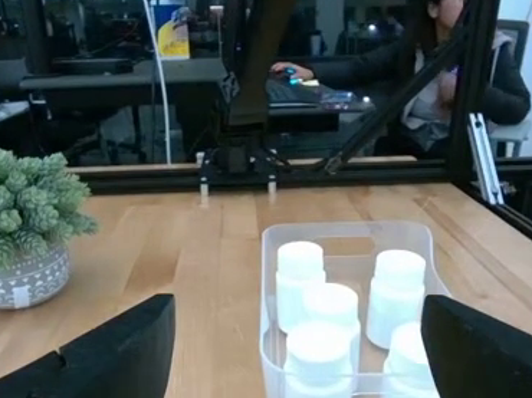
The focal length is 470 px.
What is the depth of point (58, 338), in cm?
39.8
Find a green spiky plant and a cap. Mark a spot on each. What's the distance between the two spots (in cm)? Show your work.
Green spiky plant: pixel (2, 201), depth ≈ 38.2 cm
Cap: pixel (397, 265), depth ≈ 35.4 cm
Offset across the image ≈ 32.2 cm
Depth offset = 38.2 - 35.4 = 2.8 cm
Distance = √(offset across the image² + depth offset²) = √(32.2² + 2.8²) = 32.3 cm
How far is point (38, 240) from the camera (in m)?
0.395
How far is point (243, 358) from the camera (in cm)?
37.2
